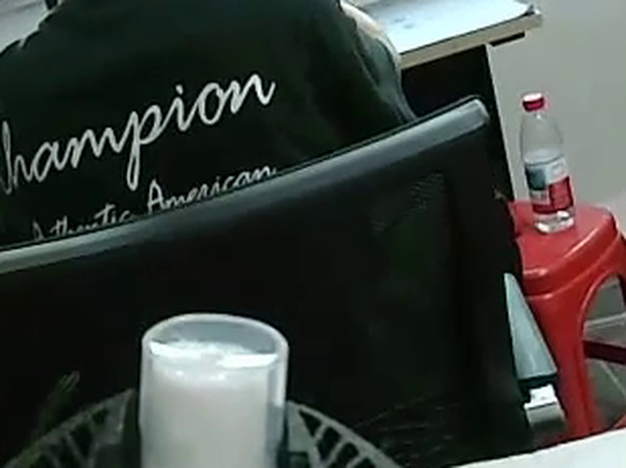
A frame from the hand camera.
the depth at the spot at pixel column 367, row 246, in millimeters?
About 603mm
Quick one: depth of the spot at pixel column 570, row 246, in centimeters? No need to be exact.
About 149cm
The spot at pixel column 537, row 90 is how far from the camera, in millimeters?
About 2229mm
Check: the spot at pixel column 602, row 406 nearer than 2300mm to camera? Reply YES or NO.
YES
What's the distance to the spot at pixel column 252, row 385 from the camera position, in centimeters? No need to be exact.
About 13cm
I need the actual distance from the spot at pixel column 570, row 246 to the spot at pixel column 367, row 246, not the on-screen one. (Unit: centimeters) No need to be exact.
About 96cm
